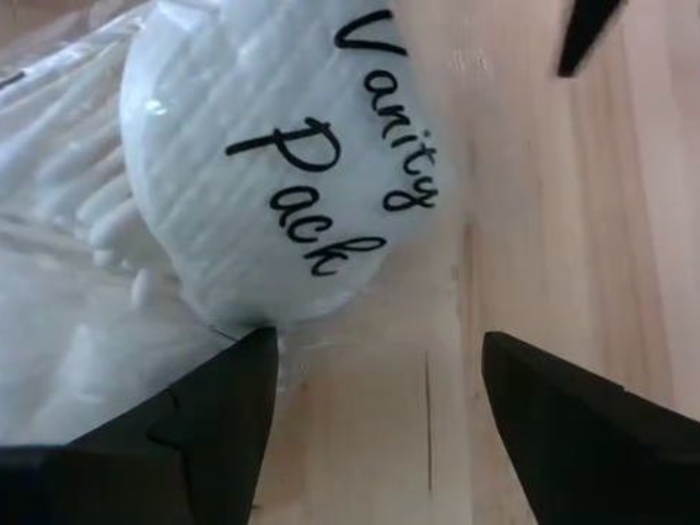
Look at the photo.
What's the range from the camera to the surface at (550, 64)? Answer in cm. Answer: 15.4 centimetres.
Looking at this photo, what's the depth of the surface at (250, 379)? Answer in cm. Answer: 8.3 centimetres.
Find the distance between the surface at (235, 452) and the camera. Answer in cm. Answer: 7.6 centimetres.
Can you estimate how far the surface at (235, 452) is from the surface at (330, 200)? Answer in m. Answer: 0.046 metres.
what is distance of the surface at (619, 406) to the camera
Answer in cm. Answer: 7.0 centimetres.
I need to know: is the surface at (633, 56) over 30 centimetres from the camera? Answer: No.
